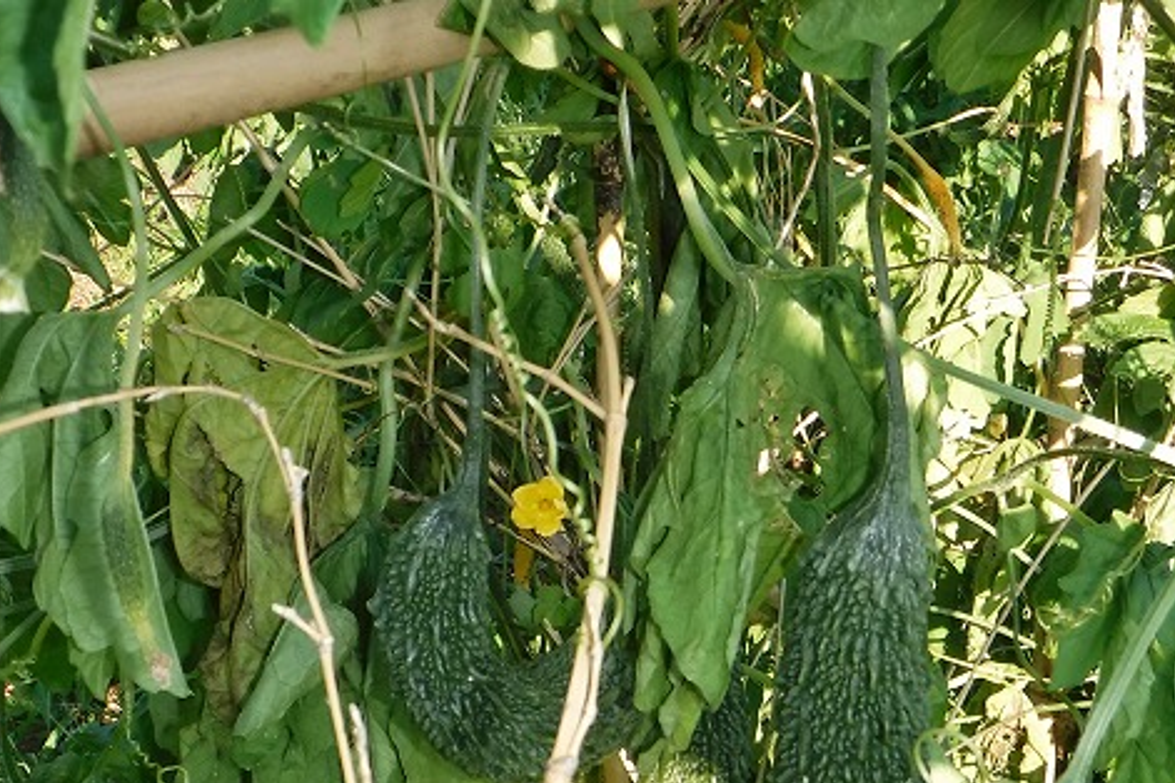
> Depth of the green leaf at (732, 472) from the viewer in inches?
roughly 38.5 inches
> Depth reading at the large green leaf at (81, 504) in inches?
roughly 38.9 inches
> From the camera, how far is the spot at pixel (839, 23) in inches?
roughly 36.8 inches
